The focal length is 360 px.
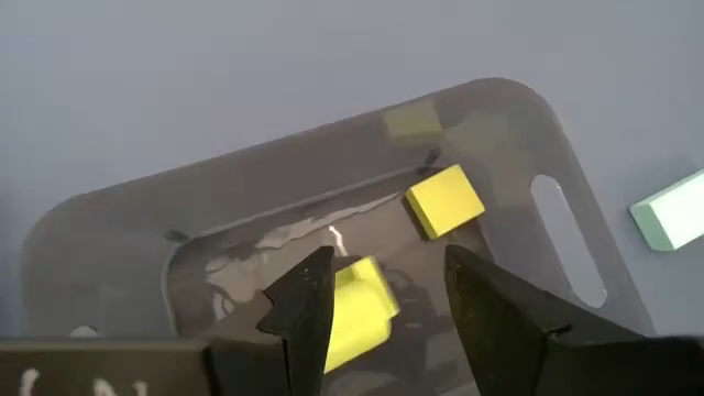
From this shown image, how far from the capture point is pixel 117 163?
20.0cm

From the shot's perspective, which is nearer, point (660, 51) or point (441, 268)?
point (441, 268)

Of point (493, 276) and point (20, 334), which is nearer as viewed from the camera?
point (493, 276)

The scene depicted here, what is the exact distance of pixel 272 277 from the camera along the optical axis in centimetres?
19.7

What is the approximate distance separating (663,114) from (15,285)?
404 millimetres

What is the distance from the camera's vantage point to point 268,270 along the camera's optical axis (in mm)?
198

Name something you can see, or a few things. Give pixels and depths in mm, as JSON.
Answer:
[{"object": "dark tray", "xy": [517, 122], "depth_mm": 152}]

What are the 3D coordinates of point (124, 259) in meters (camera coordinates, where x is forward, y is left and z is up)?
(0.183, 0.120, -0.030)

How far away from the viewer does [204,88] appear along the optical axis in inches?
8.32

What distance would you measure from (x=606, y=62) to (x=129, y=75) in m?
0.31

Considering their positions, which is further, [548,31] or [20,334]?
[548,31]

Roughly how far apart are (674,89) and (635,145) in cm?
5.4

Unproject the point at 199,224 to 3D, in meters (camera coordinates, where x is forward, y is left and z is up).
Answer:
(0.197, 0.086, -0.013)

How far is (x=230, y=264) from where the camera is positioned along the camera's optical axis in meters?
0.20

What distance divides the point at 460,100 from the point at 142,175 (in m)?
0.18

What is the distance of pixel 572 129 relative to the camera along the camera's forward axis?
229 mm

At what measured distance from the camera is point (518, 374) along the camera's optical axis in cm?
6.5

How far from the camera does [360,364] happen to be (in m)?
0.19
